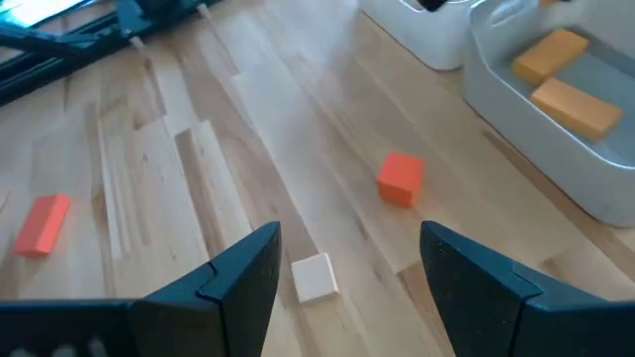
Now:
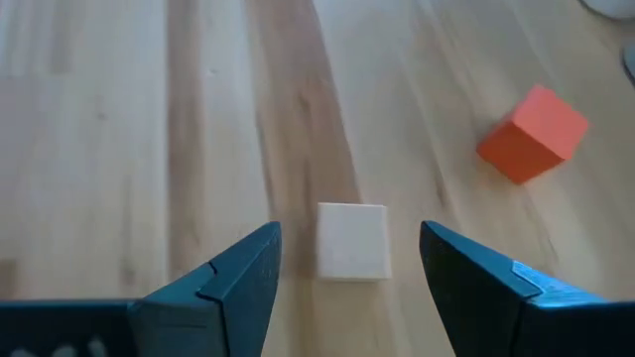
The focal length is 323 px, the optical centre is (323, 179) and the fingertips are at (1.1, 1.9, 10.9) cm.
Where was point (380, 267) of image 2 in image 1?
[331, 288]
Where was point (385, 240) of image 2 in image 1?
[330, 271]
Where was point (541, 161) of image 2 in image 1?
[405, 194]
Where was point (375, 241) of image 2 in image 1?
[324, 274]
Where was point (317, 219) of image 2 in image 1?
[292, 272]
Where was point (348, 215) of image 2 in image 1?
[307, 264]
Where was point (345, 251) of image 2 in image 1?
[309, 284]
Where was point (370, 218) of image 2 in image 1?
[320, 262]
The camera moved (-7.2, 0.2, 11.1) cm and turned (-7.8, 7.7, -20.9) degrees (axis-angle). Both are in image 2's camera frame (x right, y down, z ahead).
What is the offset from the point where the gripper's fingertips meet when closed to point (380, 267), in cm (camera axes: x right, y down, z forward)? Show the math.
Same point in image 1: (331, 288)
Lens distortion: small
With the camera's turn undone = (331, 288) rotated by (7.8, -7.7, 20.9) degrees = (258, 231)
Disparity in x = 258 − 380 = -122 px
Pixels from centre = 258 − 323 = -65 px
Depth = (focal length × move right − pixels from centre × move ahead) / disparity = (323 × (-7.2) − (-65) × 11.1) / (-122) = (-2325.6 − (-721.5)) / (-122) = -1604.1 / (-122) = 13.1 cm
Right of the camera = (x − centre x) × depth / focal length = (380 − 323) × 13.1 / 323 = 2.3 cm
Down from the camera = (y − centre y) × depth / focal length = (267 − 179) × 13.1 / 323 = 3.6 cm
From the fingertips = (right, down, depth) − fingertips = (2.3, 3.6, 13.1) − (1.1, 1.9, 10.9) = (1.2, 1.7, 2.2) cm
Between the fingers? no
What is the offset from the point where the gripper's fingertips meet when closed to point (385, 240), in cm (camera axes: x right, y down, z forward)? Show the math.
Same point in image 1: (330, 271)
Lens distortion: small
With the camera's turn undone = (330, 271) rotated by (7.8, -7.7, 20.9) degrees = (263, 215)
Disparity in x = 263 − 385 = -122 px
Pixels from centre = 263 − 323 = -60 px
Depth = (focal length × move right − pixels from centre × move ahead) / disparity = (323 × (-7.2) − (-60) × 11.1) / (-122) = (-2325.6 − (-666)) / (-122) = -1659.6 / (-122) = 13.6 cm
Right of the camera = (x − centre x) × depth / focal length = (385 − 323) × 13.6 / 323 = 2.6 cm
Down from the camera = (y − centre y) × depth / focal length = (240 − 179) × 13.6 / 323 = 2.6 cm
From the fingertips = (right, down, depth) − fingertips = (2.6, 2.6, 13.6) − (1.1, 1.9, 10.9) = (1.5, 0.7, 2.7) cm
Between the fingers? no
